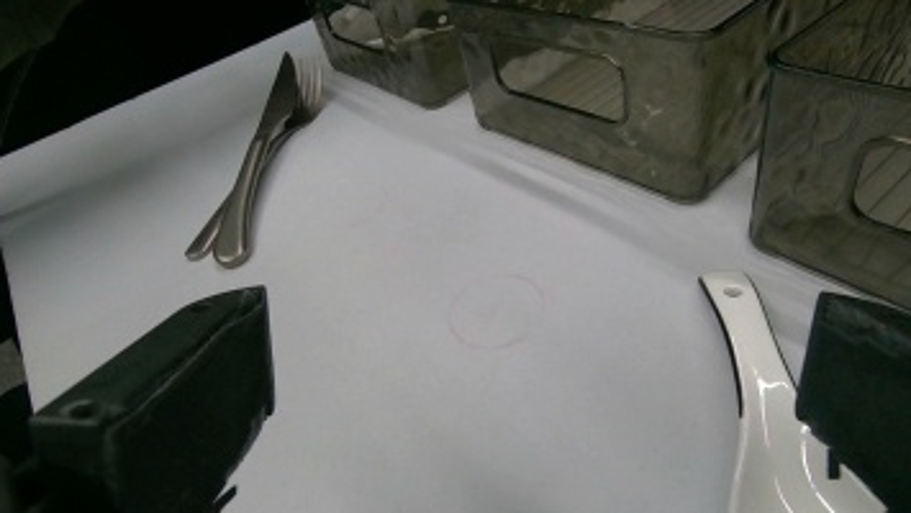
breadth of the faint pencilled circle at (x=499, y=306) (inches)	1.5
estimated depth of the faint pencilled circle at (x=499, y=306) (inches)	9.0
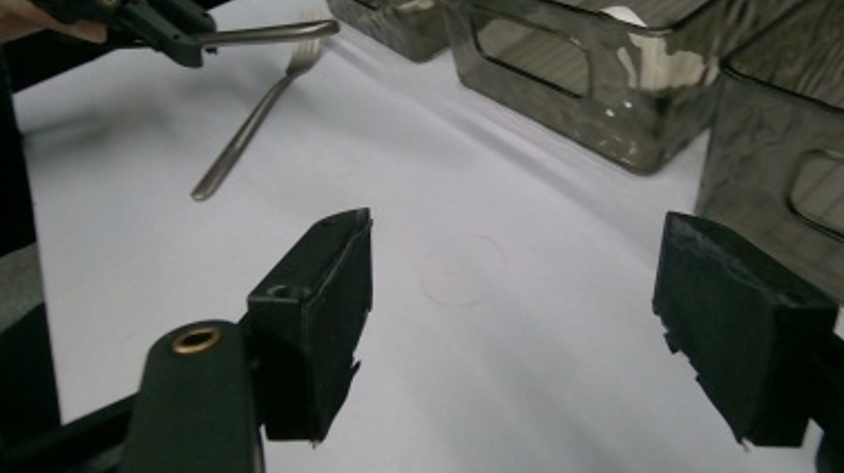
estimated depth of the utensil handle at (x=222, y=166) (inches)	12.1
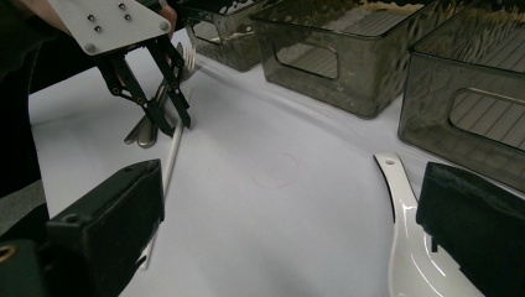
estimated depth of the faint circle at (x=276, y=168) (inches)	8.9
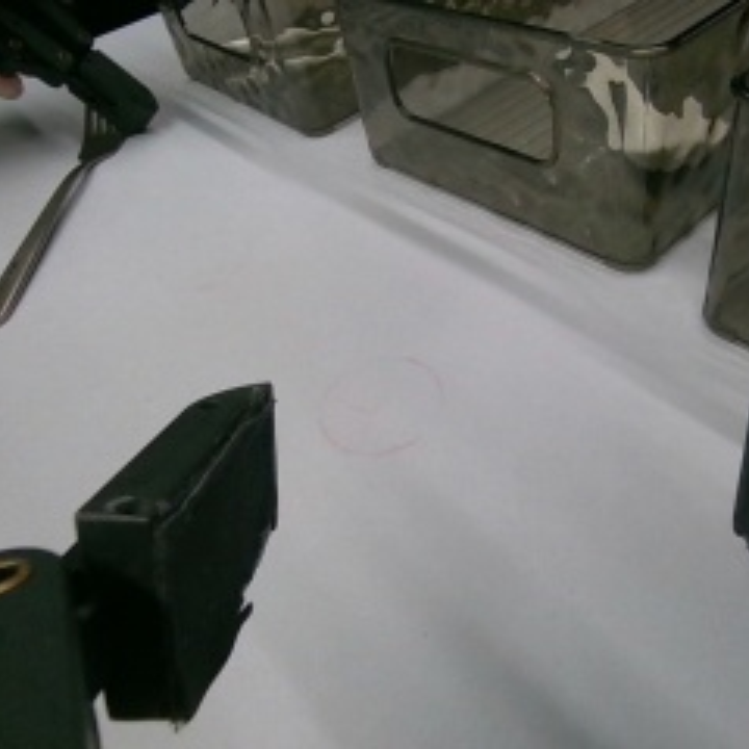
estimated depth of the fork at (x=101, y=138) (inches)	14.7
